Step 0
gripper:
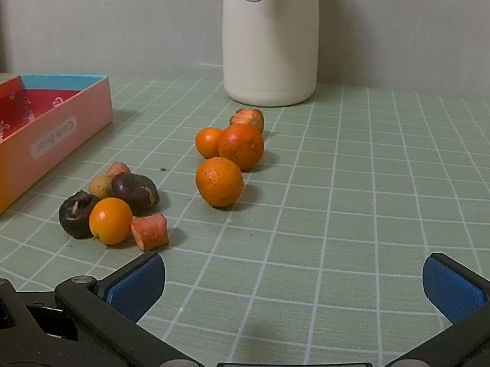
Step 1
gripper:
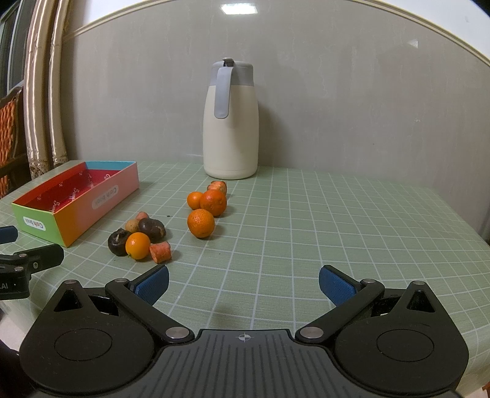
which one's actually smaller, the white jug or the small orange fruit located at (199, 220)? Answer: the small orange fruit
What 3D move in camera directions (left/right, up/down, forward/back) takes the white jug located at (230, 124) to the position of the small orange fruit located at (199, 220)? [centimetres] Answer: 3.0 cm left, then 18.8 cm down, then 15.5 cm back
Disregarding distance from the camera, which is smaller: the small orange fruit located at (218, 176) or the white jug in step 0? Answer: the small orange fruit
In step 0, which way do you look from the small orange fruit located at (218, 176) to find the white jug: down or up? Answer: up
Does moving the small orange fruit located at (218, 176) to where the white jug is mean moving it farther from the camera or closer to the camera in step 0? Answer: farther
